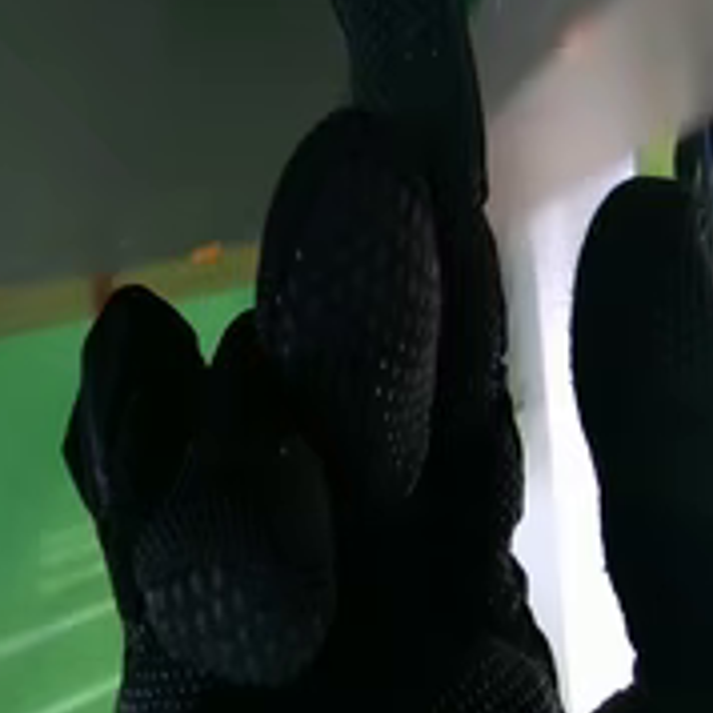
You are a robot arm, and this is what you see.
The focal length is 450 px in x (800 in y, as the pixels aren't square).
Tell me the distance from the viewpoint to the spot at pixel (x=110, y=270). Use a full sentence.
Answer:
From where the picture was taken, the spot at pixel (x=110, y=270) is about 319 millimeters away.
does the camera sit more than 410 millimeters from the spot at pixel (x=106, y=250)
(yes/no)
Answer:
no
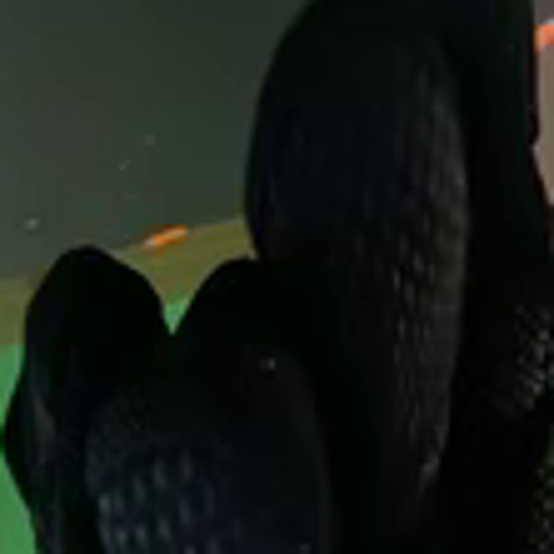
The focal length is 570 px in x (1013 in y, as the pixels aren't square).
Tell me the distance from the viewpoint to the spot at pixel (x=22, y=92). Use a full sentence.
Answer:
From where the picture was taken, the spot at pixel (x=22, y=92) is about 181 millimeters away.
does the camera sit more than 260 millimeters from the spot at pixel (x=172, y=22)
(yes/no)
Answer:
no
